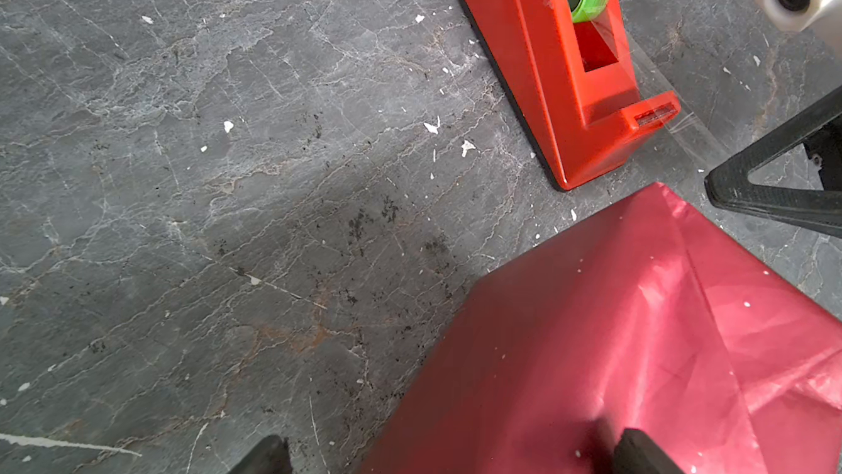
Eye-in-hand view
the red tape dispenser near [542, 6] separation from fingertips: 8.7 inches.
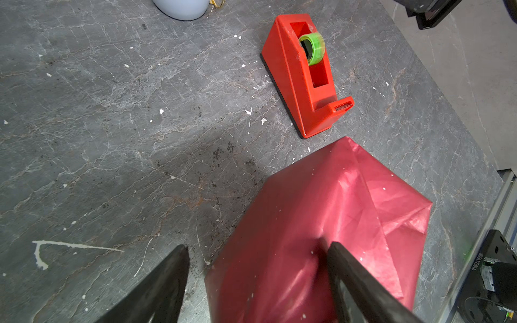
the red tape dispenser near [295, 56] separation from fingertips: 8.8 inches.
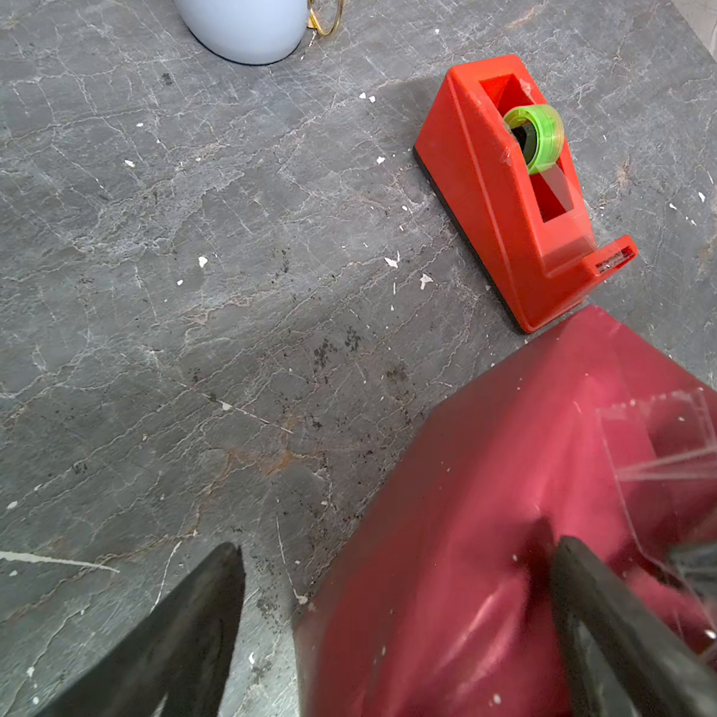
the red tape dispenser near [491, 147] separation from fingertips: 8.7 inches.
